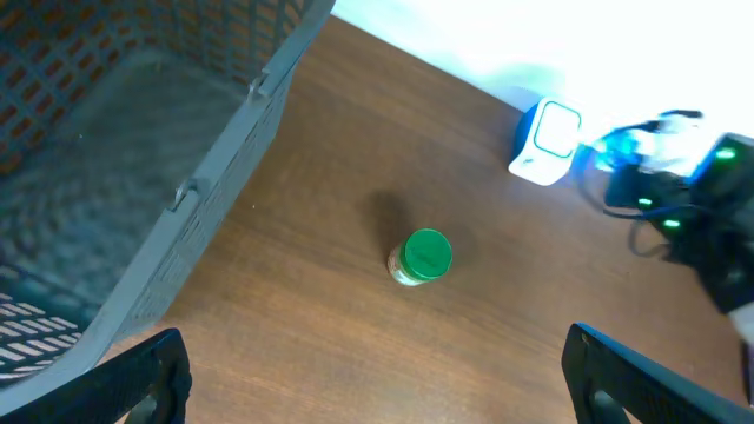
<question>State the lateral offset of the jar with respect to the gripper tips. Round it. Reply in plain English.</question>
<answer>From here, 2 inches to the right.</answer>
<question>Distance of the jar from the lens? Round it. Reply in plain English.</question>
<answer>That's 19 inches.</answer>
